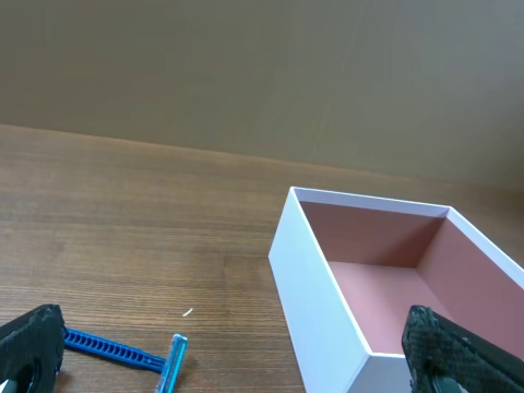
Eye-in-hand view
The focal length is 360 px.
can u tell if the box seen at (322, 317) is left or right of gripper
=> right
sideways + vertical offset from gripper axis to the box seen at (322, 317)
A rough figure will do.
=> right: 6 centimeters, down: 12 centimeters
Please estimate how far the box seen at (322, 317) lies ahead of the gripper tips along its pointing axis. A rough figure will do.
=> about 12 centimeters
